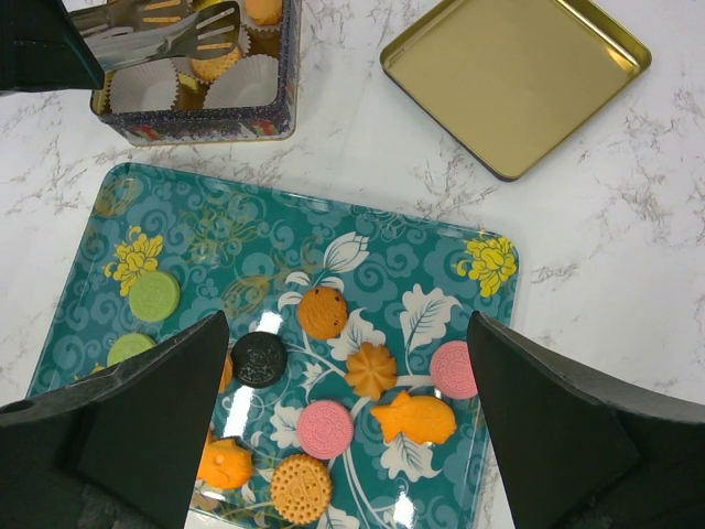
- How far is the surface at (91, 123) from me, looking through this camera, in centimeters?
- About 42.9 cm
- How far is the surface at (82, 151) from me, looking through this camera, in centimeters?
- About 42.4 cm
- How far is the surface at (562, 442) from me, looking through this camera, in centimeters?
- About 8.4 cm
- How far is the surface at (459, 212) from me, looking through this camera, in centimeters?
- About 36.9 cm
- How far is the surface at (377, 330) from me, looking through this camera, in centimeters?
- About 35.2 cm
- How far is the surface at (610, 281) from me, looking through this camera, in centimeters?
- About 34.4 cm
